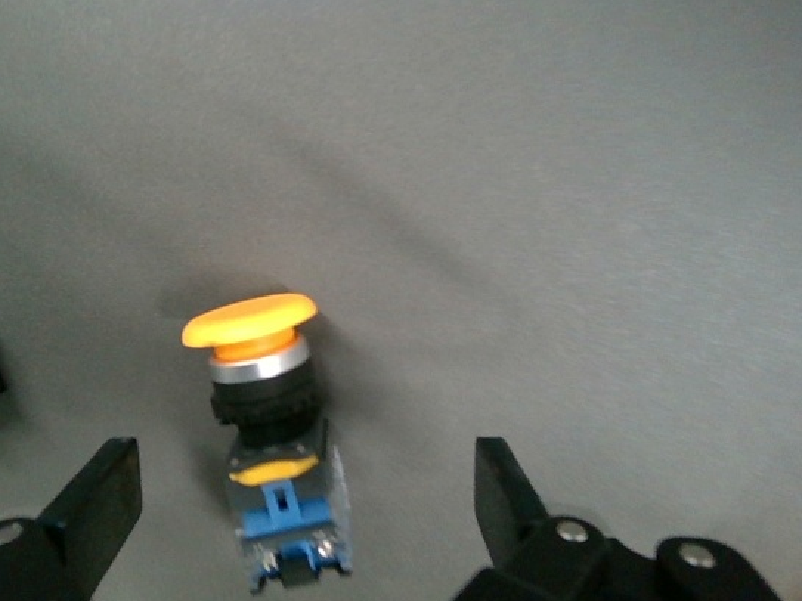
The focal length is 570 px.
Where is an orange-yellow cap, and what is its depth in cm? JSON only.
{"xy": [251, 328], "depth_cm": 15.5}
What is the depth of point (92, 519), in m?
0.124
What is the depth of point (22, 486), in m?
0.193
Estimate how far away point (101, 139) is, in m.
0.183
